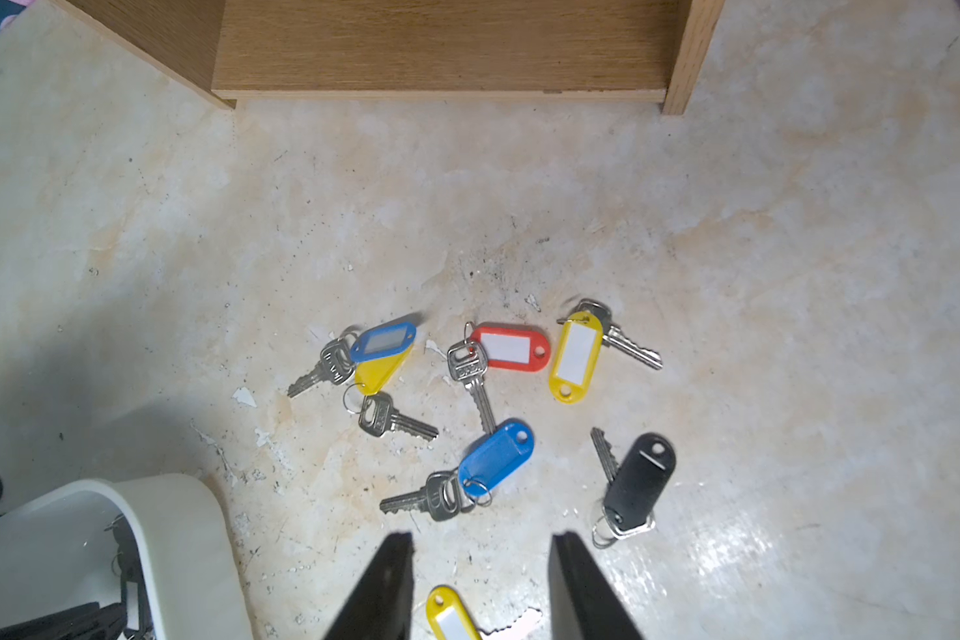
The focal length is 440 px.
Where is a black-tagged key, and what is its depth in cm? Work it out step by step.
Position in the image: (646, 468)
Edge pixels: (615, 527), (663, 437)
Span in the image = sqrt((663 - 615)^2 + (527 - 437)^2) = 102 px
True span ≈ 5.2 cm
Distance from the camera = focal length * true span / span in the image = 440 * 5.2 / 102 = 22.4 cm
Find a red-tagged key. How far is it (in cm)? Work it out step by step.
Position in the image: (516, 346)
Edge pixels: (483, 345), (549, 351)
Span in the image = sqrt((549 - 483)^2 + (351 - 345)^2) = 66 px
True span ≈ 3.8 cm
Distance from the camera = focal length * true span / span in the image = 440 * 3.8 / 66 = 25.3 cm
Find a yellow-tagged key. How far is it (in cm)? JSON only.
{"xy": [581, 329], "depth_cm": 24.4}
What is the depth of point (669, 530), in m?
0.227
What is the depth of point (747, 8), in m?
0.243
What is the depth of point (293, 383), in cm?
29.7
